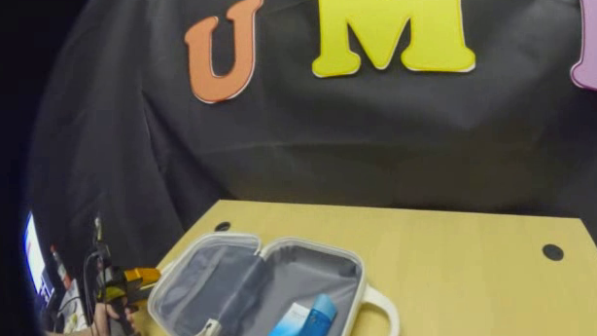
Ranking the point at (x=449, y=139) and the point at (x=413, y=334) by distance from the camera, which comes out farther?
Answer:
the point at (x=449, y=139)
Ranking the point at (x=286, y=17) and the point at (x=226, y=177) by distance from the camera, which comes out farther?
Answer:
the point at (x=226, y=177)
Ranking the point at (x=392, y=110) and the point at (x=260, y=97) by distance from the camera, which comes out farther?
Answer:
the point at (x=260, y=97)
Give me the direct distance from the point at (x=449, y=139) to the point at (x=226, y=177).
Answer:
24 in
how far between the point at (x=333, y=107) and the point at (x=286, y=17)
Answer:
12 in
How far is the point at (x=333, y=107) from where the picture was taken?
Answer:
30 in
Estimate the distance that separates the point at (x=413, y=334) and the point at (x=260, y=97).
Answer:
28 in
